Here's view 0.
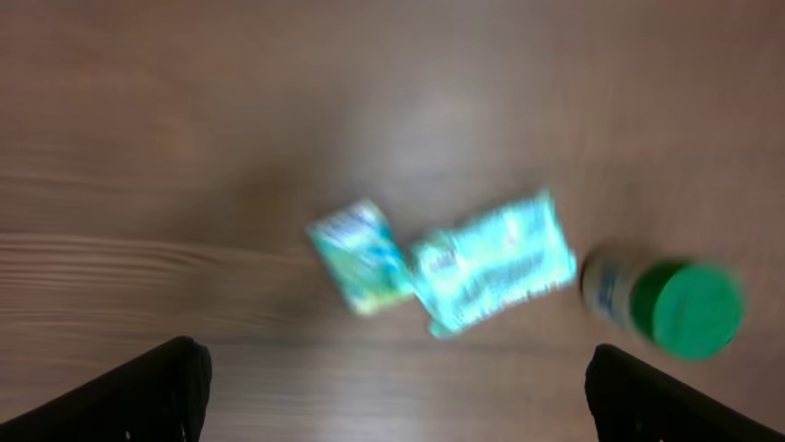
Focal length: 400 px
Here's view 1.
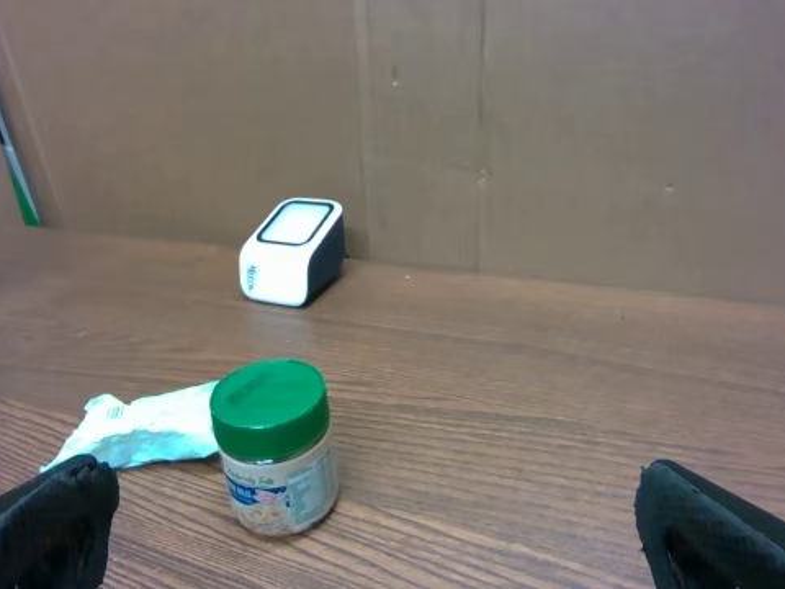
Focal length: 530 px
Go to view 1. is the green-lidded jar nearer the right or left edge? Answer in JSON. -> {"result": "left"}
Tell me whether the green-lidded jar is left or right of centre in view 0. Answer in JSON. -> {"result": "right"}
